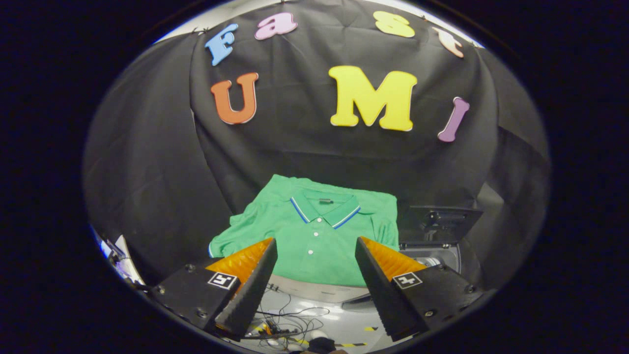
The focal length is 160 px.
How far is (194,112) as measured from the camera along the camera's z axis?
2.131 feet

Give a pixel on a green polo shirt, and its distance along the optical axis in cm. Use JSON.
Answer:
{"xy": [314, 230], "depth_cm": 31.1}

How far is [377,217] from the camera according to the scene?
337 mm

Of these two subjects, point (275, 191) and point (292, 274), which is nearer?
point (292, 274)

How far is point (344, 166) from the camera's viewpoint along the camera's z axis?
78.4 cm

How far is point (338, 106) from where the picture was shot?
0.598 meters

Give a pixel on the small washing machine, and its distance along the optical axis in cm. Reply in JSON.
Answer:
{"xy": [435, 246], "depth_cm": 45.0}

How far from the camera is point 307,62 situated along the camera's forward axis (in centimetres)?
48.3

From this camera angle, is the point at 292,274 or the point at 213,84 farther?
the point at 213,84

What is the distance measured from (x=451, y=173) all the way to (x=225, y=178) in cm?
143.7

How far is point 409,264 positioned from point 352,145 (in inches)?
26.68

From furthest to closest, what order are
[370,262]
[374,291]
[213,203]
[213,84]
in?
[213,203], [213,84], [370,262], [374,291]

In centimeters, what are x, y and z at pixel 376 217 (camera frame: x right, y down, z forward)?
(13.3, 10.1, 33.8)

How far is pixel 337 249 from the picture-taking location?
0.270 m

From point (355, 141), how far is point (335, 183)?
11.30 inches

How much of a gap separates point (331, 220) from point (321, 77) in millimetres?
616

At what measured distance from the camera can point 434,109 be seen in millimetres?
498

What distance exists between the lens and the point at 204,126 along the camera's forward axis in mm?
720

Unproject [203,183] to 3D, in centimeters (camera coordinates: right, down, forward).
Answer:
(-74.2, 3.5, 82.0)
